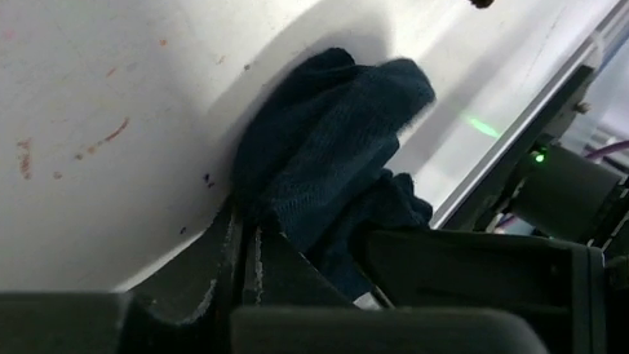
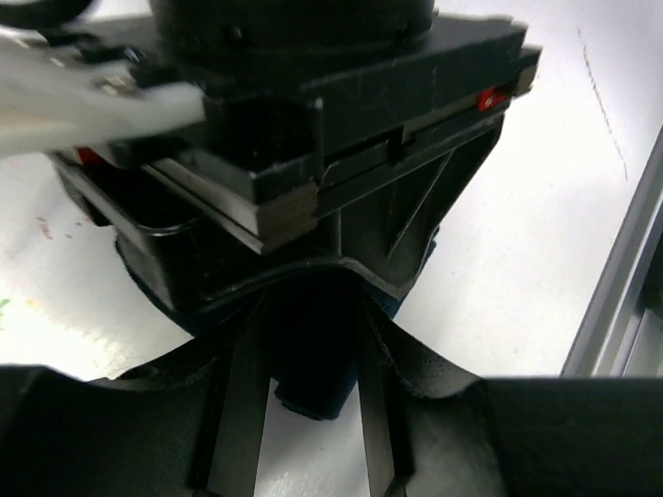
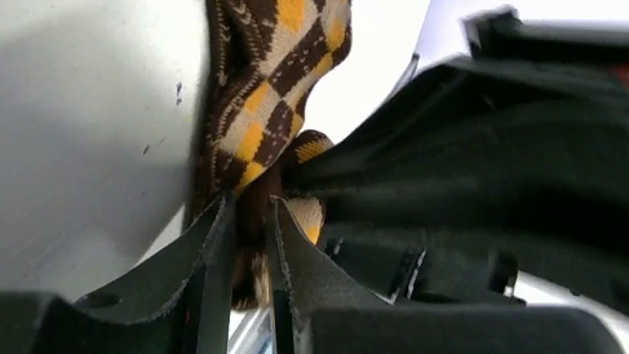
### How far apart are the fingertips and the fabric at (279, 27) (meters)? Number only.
0.052

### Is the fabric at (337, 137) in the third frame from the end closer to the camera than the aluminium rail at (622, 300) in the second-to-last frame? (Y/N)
Y

